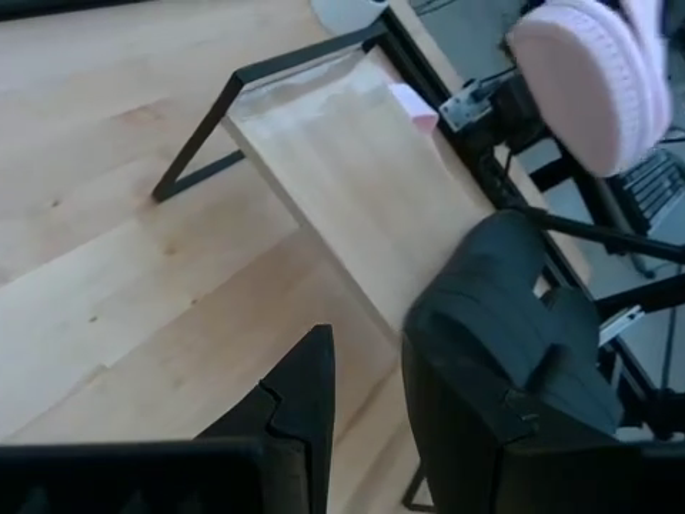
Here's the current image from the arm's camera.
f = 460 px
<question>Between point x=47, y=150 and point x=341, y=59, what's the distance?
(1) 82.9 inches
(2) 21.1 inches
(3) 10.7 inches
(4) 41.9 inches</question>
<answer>3</answer>
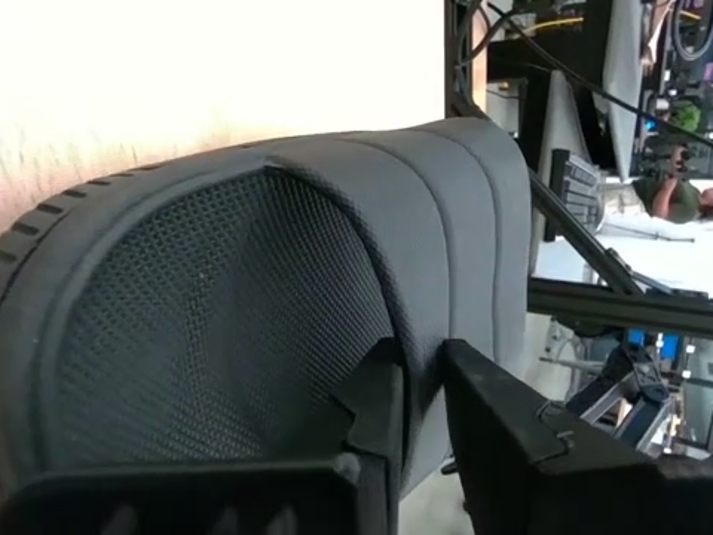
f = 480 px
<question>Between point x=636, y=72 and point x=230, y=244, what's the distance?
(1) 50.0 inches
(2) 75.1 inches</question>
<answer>1</answer>
